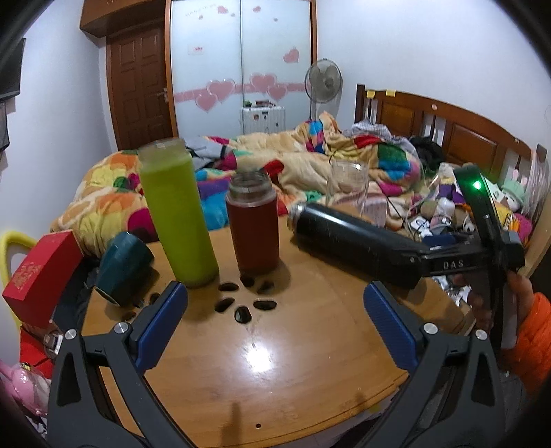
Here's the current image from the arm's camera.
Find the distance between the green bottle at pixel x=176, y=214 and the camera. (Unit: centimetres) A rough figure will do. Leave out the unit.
20

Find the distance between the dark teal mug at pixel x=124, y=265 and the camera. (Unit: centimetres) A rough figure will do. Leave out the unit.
22

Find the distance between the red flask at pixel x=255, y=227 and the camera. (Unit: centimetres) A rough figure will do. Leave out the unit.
24

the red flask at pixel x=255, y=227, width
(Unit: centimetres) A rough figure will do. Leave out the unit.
6

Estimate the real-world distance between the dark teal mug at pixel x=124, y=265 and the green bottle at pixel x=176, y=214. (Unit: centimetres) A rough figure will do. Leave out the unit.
11

